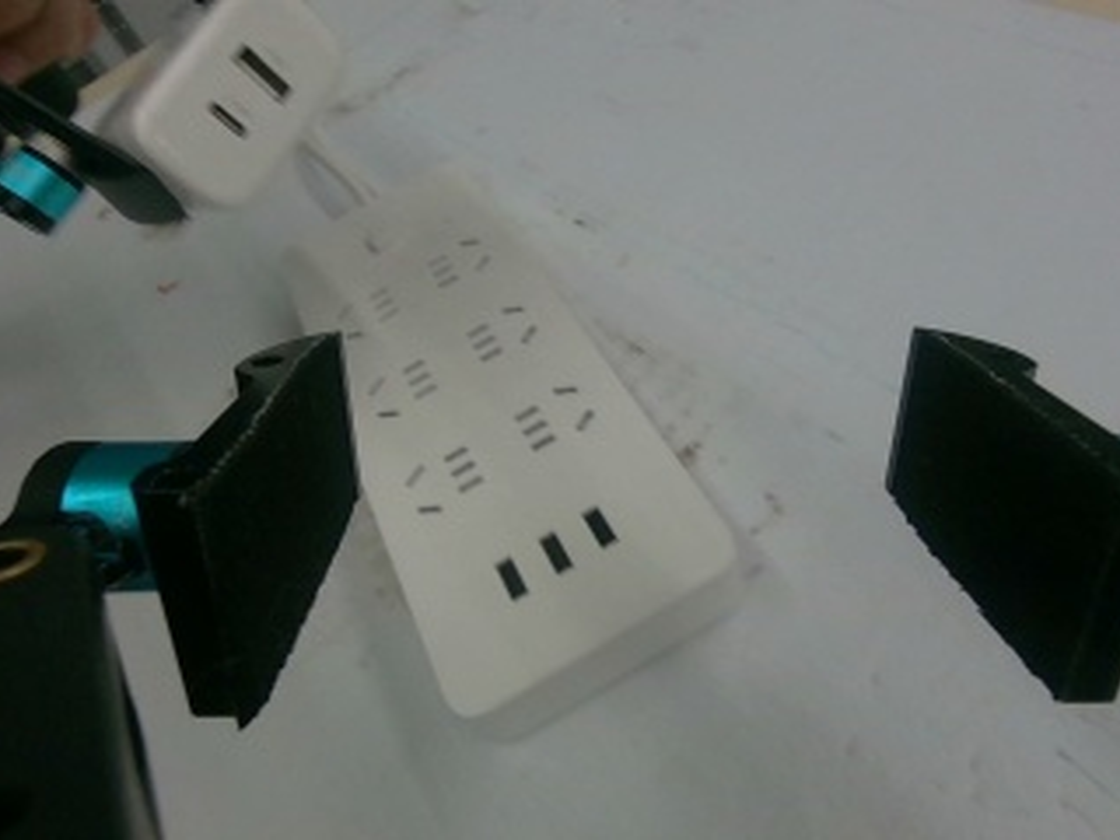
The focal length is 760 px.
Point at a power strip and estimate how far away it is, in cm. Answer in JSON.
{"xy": [554, 533], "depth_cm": 21.1}
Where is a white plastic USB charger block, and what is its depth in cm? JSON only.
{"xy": [211, 117], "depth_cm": 15.4}
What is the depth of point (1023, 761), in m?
0.18
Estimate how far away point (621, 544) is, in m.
0.20
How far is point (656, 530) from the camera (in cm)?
20.4
